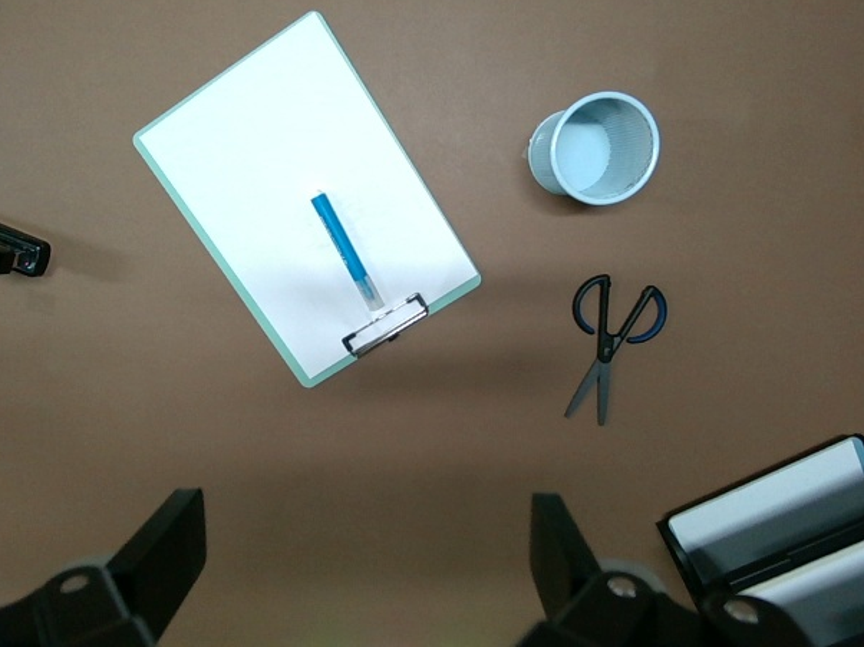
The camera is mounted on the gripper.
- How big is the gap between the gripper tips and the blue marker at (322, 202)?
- 414 mm
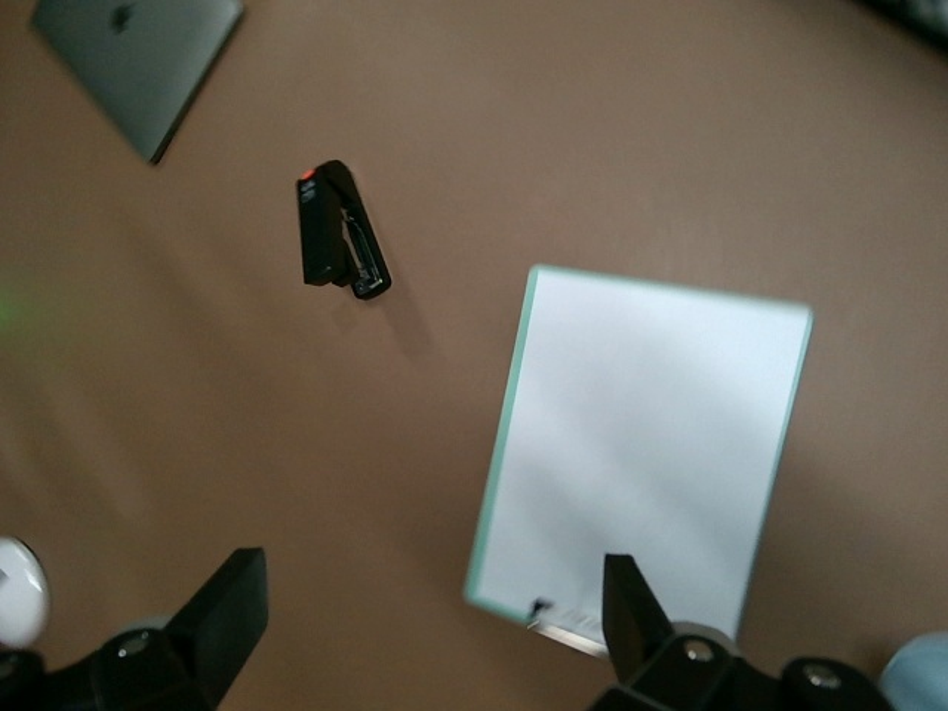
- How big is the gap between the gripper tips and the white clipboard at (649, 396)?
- 335 mm
